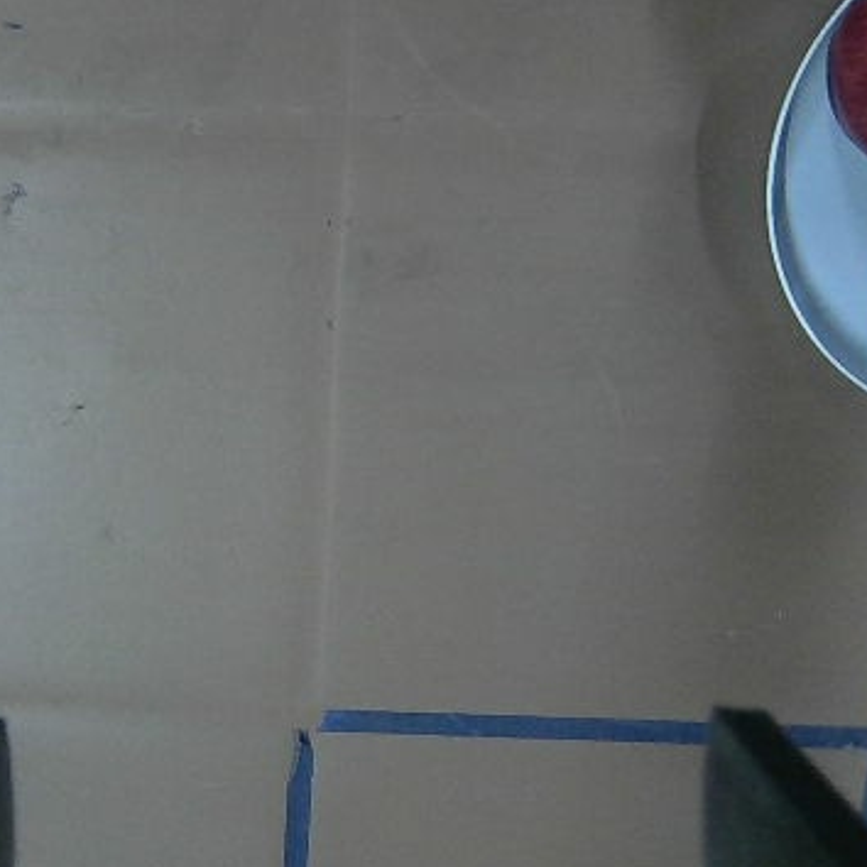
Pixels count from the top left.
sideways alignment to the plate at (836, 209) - right: 191 millimeters
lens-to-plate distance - 408 millimeters
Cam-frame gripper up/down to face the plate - up
